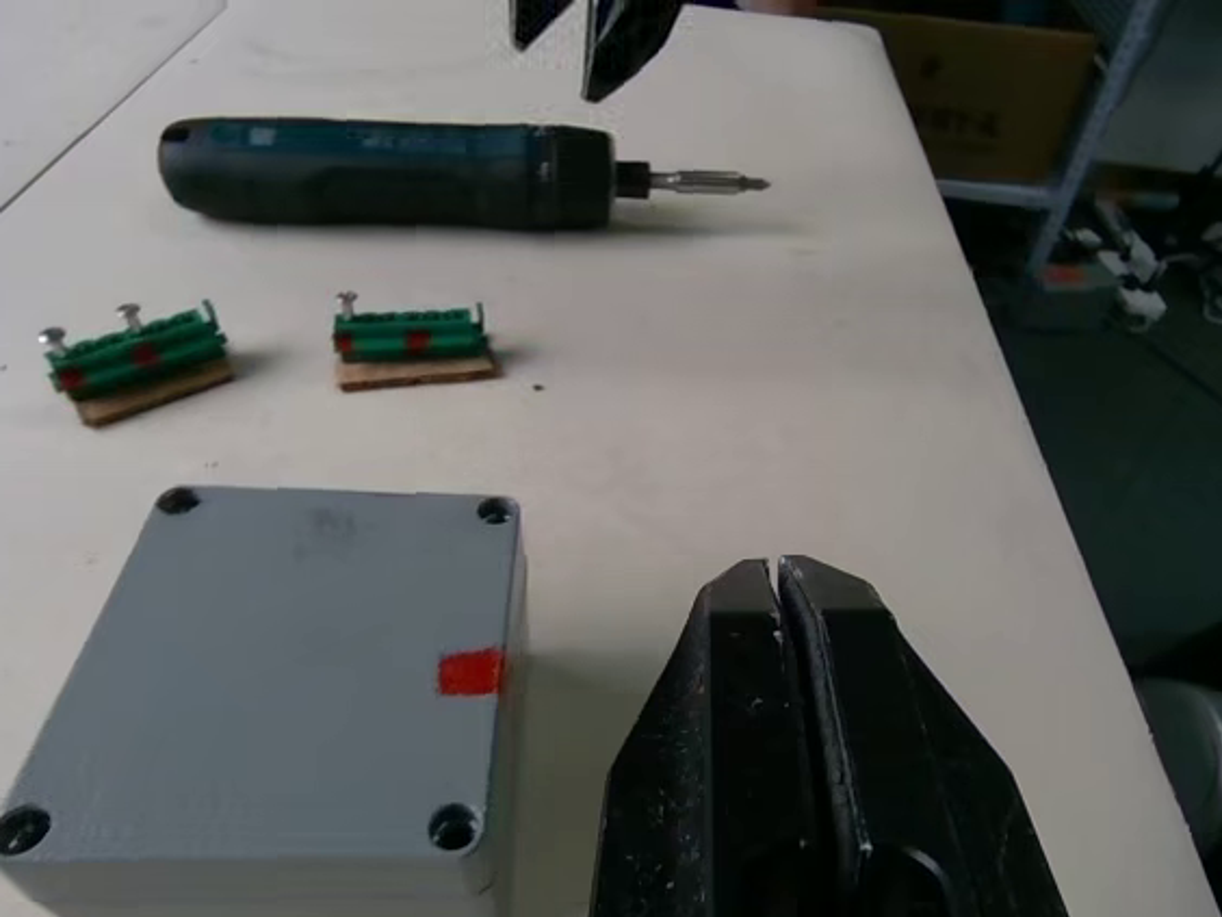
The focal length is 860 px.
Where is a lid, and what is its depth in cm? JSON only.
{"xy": [282, 649], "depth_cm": 14.7}
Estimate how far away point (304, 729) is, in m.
0.14
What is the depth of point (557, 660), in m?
0.21
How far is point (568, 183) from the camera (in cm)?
32.7
